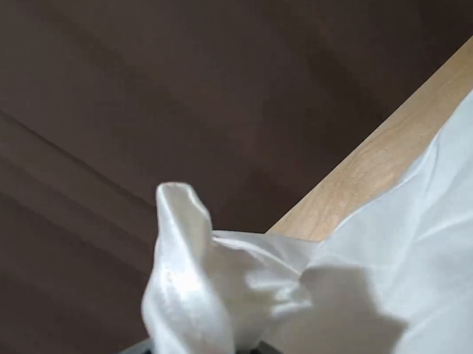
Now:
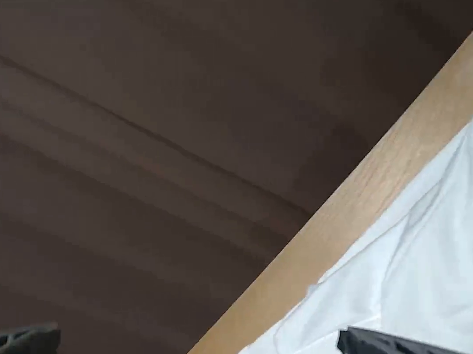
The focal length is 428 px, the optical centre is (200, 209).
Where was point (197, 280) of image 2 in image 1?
[101, 307]
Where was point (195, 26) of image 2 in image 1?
[123, 58]
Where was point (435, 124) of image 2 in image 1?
[323, 217]
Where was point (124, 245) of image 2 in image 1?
[27, 266]
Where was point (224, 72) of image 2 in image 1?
[148, 107]
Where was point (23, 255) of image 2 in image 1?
out of view
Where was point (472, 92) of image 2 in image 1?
[359, 193]
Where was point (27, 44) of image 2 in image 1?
out of view
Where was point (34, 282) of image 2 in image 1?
out of view
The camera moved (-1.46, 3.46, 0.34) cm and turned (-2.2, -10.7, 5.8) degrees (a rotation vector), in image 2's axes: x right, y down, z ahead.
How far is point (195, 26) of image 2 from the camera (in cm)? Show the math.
Match in image 1: (123, 58)
Lens distortion: small
With the camera's turn undone = (123, 58) rotated by (2.2, 10.7, -5.8) degrees = (188, 47)
Parallax in y = 47 − 26 = 21 px
Pixels from centre = 47 − 209 = -162 px
Depth = (focal length × move down − pixels from centre × move ahead) ÷ parallax = (428 × 3.46 − (-162) × 0.34) ÷ 21 = (1480.88 − (-55.08)) ÷ 21 = 1535.96 ÷ 21 = 73.1 cm
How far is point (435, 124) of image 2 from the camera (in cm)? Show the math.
Match in image 1: (323, 217)
Lens distortion: too large to triangulate
Depth ≈ 24.2 cm
